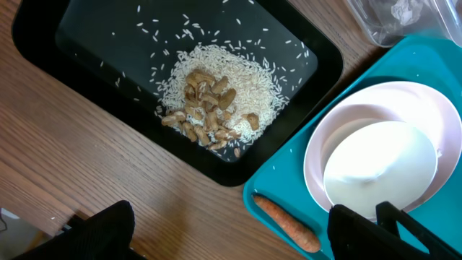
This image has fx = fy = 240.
what's the x/y/z offset of the carrot from the fingertips in cm? camera axes: x right, y down, z forward
(9.0, 10.2, 22.0)
